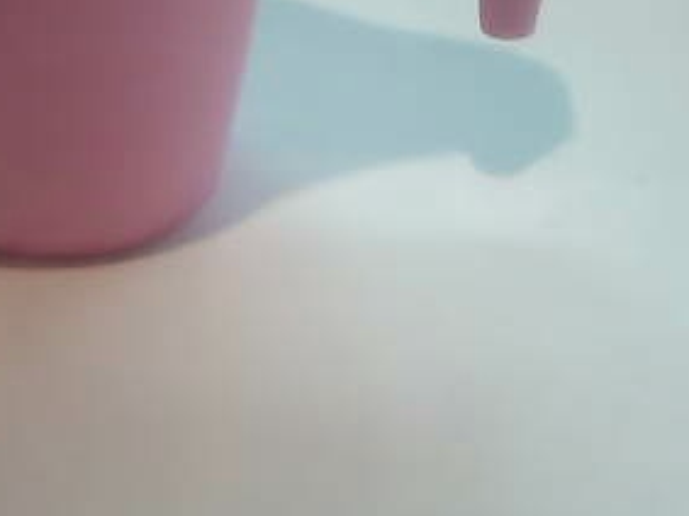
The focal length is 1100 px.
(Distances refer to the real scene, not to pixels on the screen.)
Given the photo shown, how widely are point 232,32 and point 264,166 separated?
65 mm

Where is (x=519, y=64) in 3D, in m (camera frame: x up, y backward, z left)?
(0.060, -0.342, -0.054)

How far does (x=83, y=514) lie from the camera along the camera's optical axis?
0.24m

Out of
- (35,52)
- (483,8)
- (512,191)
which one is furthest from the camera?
(512,191)

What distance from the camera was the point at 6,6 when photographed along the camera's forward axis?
215mm

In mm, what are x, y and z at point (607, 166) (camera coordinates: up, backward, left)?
(25, -305, -72)

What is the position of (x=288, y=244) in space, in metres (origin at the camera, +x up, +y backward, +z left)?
(0.004, -0.291, 0.015)

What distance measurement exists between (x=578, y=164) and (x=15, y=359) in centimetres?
15.8

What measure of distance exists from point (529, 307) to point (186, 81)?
0.323ft

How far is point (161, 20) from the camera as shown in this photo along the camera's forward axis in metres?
0.23

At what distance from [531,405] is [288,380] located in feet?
0.18

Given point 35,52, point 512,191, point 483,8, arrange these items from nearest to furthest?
point 35,52, point 483,8, point 512,191

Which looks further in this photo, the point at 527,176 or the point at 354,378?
the point at 527,176

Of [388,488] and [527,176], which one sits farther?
[527,176]

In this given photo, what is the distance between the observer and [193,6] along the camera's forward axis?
235 mm

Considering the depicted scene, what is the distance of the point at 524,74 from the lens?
0.34 meters

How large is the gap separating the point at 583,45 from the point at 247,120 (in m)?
0.11

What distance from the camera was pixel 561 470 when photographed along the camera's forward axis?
0.24 meters

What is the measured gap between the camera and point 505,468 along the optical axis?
0.24 meters

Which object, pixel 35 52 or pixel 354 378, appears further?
pixel 354 378

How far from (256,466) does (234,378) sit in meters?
0.03

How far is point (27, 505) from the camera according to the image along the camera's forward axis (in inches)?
9.37

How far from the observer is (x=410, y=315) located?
27.1cm
